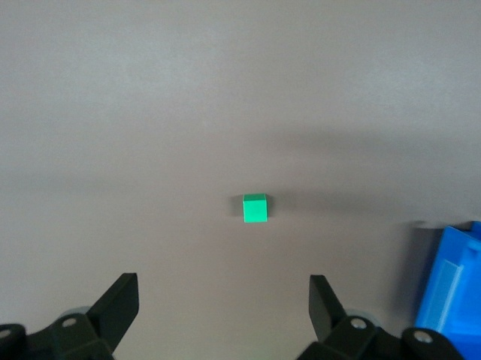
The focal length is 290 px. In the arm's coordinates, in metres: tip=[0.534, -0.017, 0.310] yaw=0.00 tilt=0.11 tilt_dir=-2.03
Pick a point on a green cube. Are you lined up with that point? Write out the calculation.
Green cube: pixel (254, 202)
Spot straight below the gripper: (244, 191)
Error right in the image ≈ 0.014 m
Error up in the image ≈ -0.013 m
Image right, in the arm's axes = (cos(yaw), sin(yaw)) = (cos(0.00), sin(0.00)) = (1.000, 0.000)
Image up, in the arm's axes = (-sin(yaw), cos(yaw)) = (0.000, 1.000)
Move = error right × image right + error up × image up = 0.014 × (1.000, 0.000) + (-0.013) × (0.000, 1.000) = (0.014, -0.013) m
Goal = tip + move = (0.534, -0.017) + (0.014, -0.013) = (0.548, -0.030) m
Distance to move = √(0.014² + (-0.013)²) = 0.019 m
Lined up (within 0.02 m)? 0.019 < 0.02, so yes
